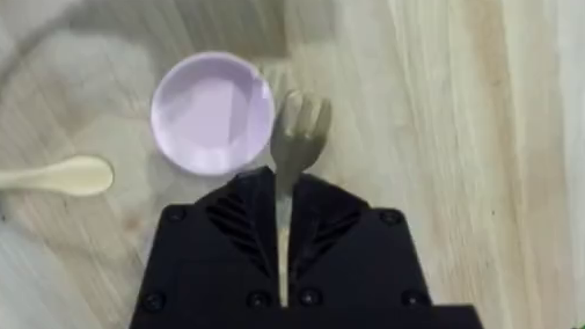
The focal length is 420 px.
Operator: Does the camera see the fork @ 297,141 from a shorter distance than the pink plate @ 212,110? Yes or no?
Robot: Yes
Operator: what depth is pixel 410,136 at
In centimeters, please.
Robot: 33.6 cm
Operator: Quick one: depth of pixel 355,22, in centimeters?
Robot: 29.2 cm
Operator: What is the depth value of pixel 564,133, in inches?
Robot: 15.3 in
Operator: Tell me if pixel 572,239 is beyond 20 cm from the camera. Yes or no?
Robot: Yes
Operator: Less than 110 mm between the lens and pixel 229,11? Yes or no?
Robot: No
